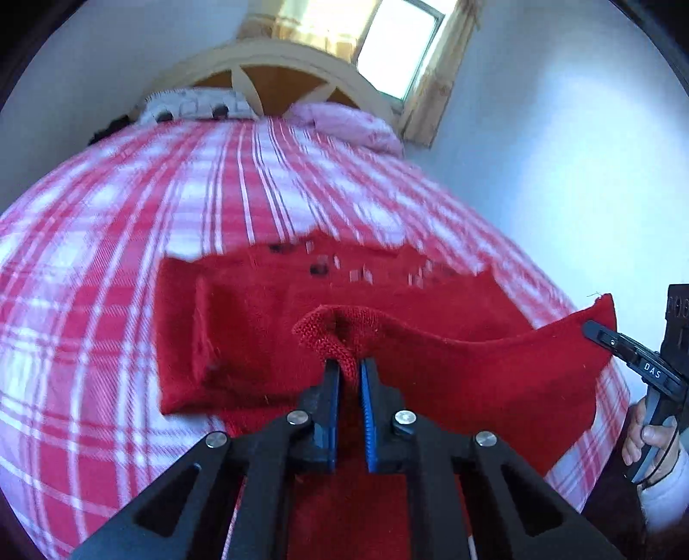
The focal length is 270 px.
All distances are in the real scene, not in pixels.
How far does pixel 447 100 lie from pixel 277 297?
80.69 inches

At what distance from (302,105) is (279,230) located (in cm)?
130.5

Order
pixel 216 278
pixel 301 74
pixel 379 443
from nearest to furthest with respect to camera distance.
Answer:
pixel 379 443
pixel 216 278
pixel 301 74

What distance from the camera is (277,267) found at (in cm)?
26.3

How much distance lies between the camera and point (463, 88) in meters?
1.47

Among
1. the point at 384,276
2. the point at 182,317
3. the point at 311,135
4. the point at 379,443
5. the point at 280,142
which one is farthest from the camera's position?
the point at 311,135

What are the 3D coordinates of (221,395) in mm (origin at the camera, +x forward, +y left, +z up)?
(144, 78, -62)

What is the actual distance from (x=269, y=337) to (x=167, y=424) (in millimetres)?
101

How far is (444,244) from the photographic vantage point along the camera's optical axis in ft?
1.62

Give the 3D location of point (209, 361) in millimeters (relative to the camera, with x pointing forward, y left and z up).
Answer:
(147, 86, -41)

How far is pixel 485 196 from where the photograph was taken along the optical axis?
1.77 meters

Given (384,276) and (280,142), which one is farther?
(280,142)

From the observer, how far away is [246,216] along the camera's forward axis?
331 millimetres

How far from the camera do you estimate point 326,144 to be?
36.73 inches

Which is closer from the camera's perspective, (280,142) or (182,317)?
(182,317)

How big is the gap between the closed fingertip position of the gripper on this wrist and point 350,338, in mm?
16

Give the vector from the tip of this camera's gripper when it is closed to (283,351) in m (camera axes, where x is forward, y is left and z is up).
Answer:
(0.054, 0.045, -0.006)

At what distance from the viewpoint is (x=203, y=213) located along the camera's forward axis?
306 mm

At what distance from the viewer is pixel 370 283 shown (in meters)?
0.30

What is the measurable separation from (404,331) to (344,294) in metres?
0.13

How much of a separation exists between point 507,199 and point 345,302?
191.6 cm

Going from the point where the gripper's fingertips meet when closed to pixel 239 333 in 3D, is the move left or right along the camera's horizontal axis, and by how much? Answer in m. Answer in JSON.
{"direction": "left", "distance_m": 0.077}

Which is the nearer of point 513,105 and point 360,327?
point 360,327

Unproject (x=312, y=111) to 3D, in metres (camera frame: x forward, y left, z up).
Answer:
(1.117, 0.172, 0.952)

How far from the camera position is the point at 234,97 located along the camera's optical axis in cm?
92.7

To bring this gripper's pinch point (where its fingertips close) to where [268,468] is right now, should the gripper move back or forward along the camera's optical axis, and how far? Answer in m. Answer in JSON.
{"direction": "back", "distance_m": 0.078}

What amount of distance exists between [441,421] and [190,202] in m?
0.39
